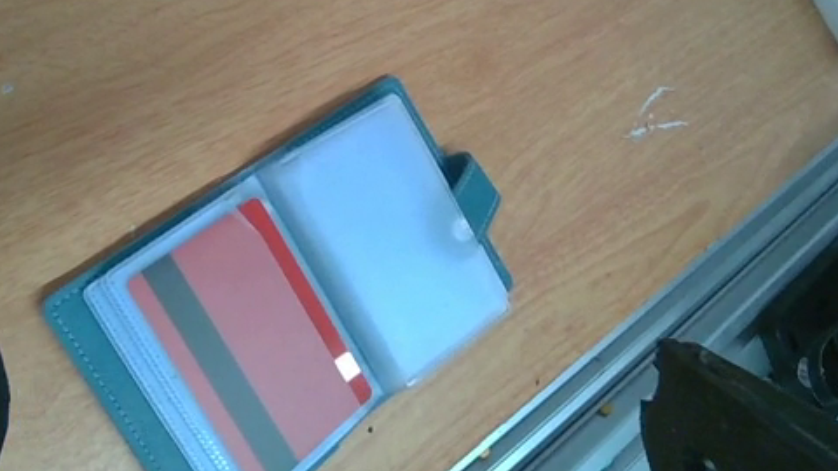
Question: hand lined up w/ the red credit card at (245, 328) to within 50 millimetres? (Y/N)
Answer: N

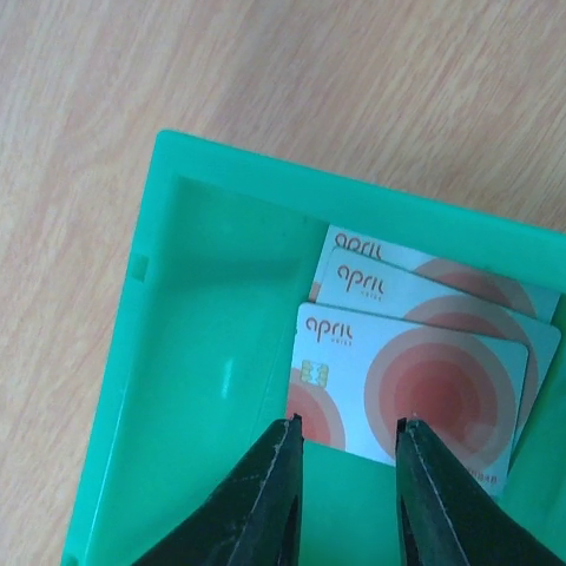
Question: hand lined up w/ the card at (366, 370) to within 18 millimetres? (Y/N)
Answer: N

